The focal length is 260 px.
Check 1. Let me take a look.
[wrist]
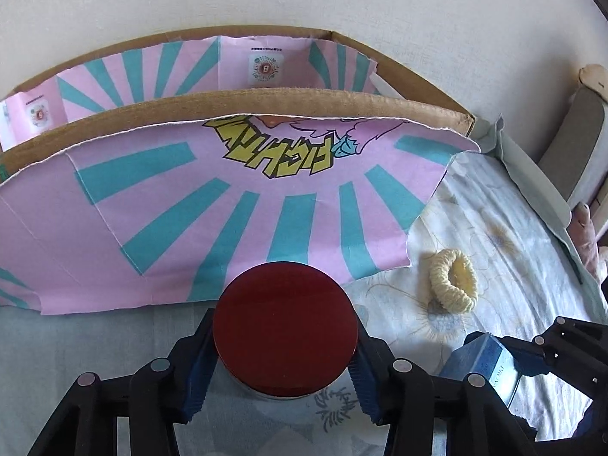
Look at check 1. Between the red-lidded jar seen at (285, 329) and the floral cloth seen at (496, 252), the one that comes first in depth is the red-lidded jar.
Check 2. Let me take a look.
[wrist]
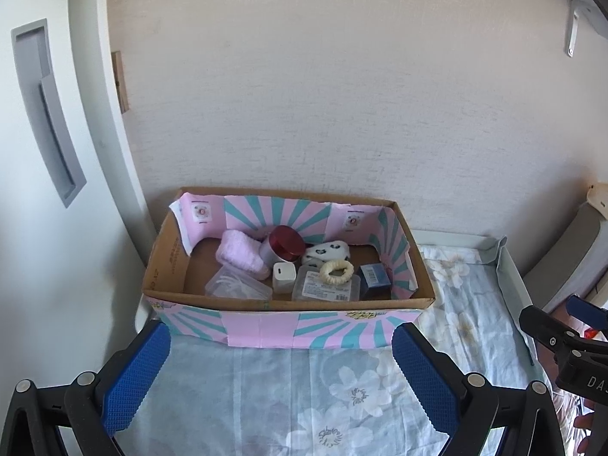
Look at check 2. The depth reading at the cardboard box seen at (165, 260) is 303 millimeters.
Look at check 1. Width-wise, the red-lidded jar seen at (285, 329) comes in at 54 millimeters.
